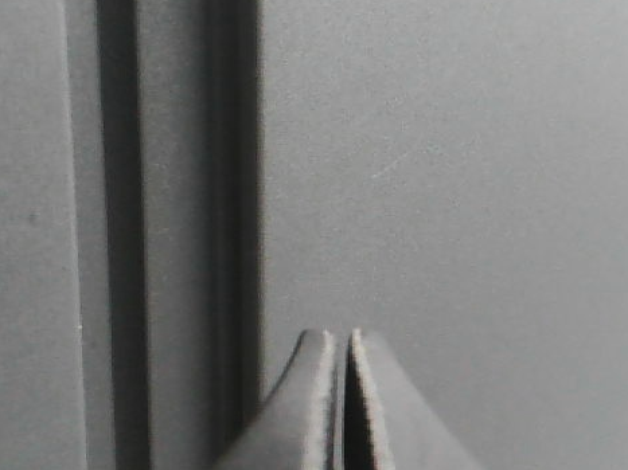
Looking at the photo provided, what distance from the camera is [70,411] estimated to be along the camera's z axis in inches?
5.87

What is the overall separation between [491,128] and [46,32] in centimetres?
17.0

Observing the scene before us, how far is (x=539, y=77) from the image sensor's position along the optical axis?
268mm

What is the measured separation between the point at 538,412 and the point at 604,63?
0.555 ft

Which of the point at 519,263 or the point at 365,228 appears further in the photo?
the point at 519,263

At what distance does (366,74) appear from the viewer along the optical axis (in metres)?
0.196

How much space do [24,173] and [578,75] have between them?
0.243m

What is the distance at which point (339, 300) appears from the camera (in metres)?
0.206

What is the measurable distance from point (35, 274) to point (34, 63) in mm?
42

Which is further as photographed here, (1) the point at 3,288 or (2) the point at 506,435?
(2) the point at 506,435

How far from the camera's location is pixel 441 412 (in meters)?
0.249

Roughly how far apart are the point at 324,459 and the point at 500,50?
20.4 cm

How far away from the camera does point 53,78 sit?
0.436 ft

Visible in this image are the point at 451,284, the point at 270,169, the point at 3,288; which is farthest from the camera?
the point at 451,284

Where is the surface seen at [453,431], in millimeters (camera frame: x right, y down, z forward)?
(53, 75, 257)

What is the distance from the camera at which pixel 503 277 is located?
27.9 cm

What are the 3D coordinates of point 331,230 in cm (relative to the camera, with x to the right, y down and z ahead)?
(0.5, -0.1, 19.7)

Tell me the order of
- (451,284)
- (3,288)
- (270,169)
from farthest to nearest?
1. (451,284)
2. (270,169)
3. (3,288)

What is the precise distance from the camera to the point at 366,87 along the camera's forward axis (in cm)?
19.7

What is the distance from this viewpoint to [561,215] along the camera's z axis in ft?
0.996

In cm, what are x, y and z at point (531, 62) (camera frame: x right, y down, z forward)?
(8.8, -7.0, 26.2)

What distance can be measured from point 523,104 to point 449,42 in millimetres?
58

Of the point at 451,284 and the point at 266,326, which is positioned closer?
the point at 266,326
